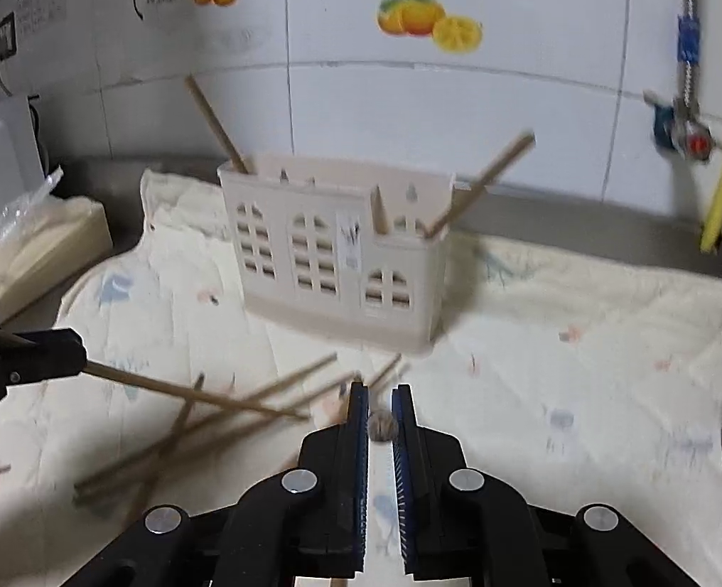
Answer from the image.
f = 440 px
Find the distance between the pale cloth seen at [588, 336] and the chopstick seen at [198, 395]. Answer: 34.6 centimetres
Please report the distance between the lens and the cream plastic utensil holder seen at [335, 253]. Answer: 33.7 centimetres
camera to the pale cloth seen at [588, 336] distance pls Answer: 37.1 centimetres
